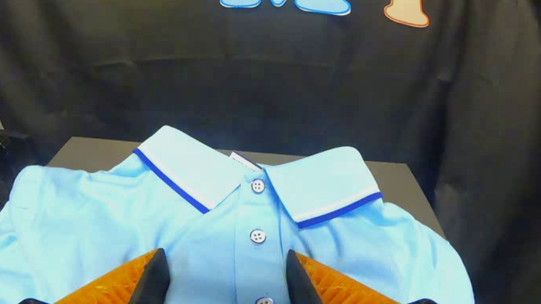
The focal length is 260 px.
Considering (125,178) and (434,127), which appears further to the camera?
(434,127)

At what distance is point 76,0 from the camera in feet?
1.519

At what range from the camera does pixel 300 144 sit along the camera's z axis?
854 mm

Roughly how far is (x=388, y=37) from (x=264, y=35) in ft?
1.191

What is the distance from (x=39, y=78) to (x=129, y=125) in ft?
1.314

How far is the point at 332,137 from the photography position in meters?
0.832

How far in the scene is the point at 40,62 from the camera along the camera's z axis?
52.4 centimetres

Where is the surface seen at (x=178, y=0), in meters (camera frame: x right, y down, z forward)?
(-0.238, -0.492, 0.560)

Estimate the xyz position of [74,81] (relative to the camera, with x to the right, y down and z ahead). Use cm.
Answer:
(-62.7, -27.2, 62.0)

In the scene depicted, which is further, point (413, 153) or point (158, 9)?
point (413, 153)

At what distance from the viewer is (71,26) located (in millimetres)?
510

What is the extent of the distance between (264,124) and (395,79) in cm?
45.5

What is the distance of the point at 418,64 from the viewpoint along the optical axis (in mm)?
657

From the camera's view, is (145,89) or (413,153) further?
(413,153)

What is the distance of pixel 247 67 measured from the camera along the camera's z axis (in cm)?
69.6

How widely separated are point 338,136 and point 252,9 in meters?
0.519

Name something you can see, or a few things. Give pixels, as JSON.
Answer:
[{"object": "dark tabletop", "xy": [98, 153]}, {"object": "folded light-blue polo shirt", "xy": [226, 236]}]

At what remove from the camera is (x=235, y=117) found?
793mm
